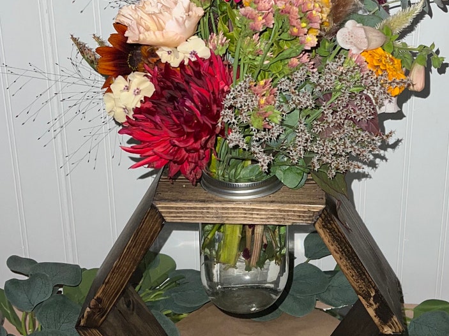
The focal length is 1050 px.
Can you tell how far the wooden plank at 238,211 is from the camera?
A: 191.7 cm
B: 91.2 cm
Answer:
B
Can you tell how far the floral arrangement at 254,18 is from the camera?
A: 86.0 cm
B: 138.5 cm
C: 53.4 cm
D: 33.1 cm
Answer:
A
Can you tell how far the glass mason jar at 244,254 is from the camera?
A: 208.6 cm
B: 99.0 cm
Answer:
B
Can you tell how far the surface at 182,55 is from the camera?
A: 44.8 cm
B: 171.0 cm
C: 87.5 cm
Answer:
C
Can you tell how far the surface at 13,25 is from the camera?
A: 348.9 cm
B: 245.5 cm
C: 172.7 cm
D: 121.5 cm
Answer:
D
